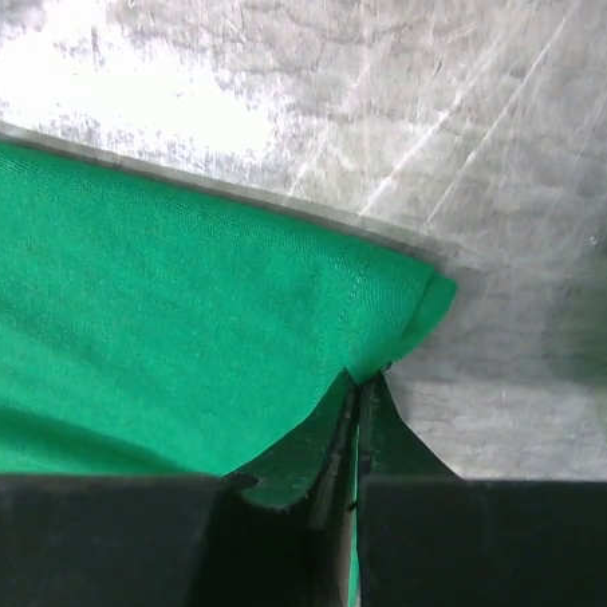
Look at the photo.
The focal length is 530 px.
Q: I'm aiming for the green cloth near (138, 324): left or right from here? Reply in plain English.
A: With the gripper as reference, the green cloth sits to the left.
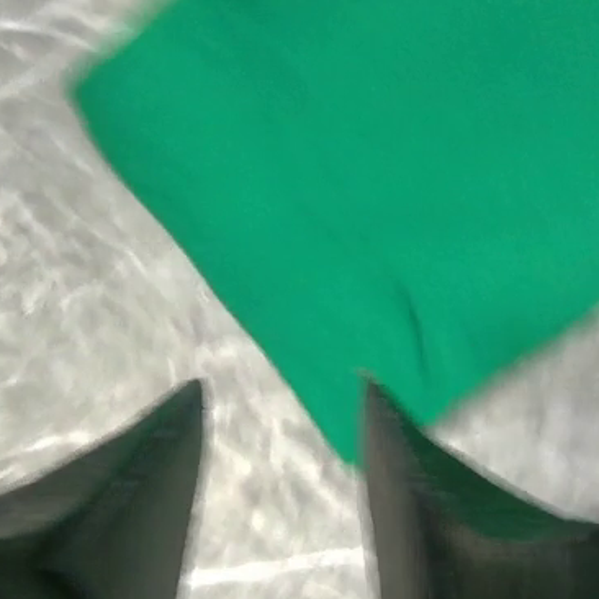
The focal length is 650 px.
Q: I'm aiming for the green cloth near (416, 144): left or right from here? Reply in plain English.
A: With the gripper as reference, the green cloth sits to the right.
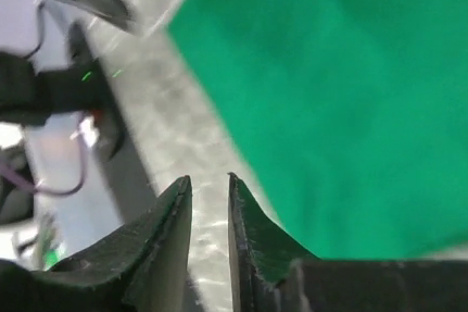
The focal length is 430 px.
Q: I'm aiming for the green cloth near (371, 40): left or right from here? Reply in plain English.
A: With the gripper as reference, the green cloth sits to the right.
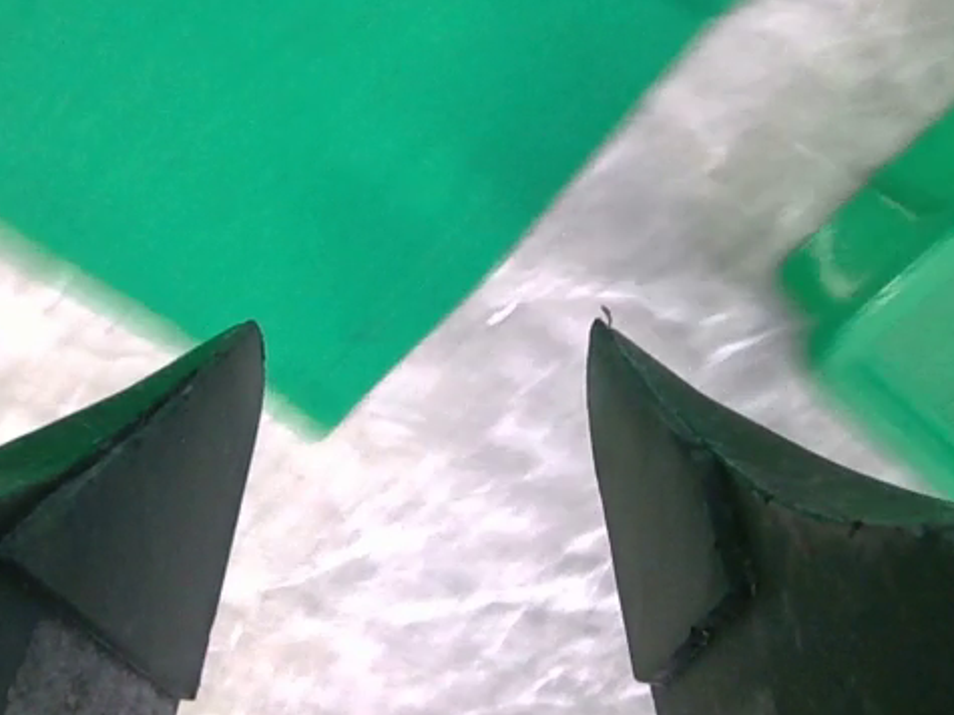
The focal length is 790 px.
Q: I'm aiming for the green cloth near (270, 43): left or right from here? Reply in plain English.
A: With the gripper as reference, the green cloth near (270, 43) sits to the left.
